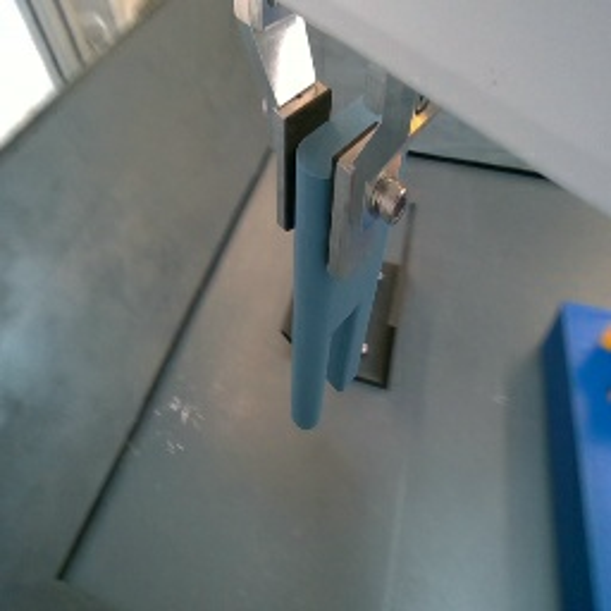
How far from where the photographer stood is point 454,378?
1.171ft

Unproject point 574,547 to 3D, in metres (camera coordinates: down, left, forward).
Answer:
(0.124, -0.190, 0.255)

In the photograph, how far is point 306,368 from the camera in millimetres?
200

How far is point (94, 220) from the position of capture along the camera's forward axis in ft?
1.24

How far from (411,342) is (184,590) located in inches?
10.39

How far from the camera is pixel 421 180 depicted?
0.50 meters

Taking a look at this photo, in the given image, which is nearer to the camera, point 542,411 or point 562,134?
point 562,134

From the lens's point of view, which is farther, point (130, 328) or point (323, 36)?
point (323, 36)

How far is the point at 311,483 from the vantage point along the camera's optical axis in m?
0.32

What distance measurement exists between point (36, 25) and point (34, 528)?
412 mm

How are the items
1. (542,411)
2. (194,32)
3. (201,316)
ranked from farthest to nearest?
(194,32) → (201,316) → (542,411)

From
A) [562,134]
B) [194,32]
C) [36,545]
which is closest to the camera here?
[562,134]

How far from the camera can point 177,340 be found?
1.348ft

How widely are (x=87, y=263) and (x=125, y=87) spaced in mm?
178

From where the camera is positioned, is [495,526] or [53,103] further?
[53,103]

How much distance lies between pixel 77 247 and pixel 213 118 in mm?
232

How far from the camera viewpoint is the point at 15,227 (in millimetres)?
335

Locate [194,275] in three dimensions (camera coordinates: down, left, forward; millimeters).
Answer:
(-28, 120, 432)

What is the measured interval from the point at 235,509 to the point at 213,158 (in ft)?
1.09

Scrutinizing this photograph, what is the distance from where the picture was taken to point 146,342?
0.38 metres

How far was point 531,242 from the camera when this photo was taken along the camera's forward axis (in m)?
0.43

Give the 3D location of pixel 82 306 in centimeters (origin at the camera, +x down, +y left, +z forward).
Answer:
(-0.1, 20.6, 35.3)

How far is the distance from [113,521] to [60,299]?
15.8 cm
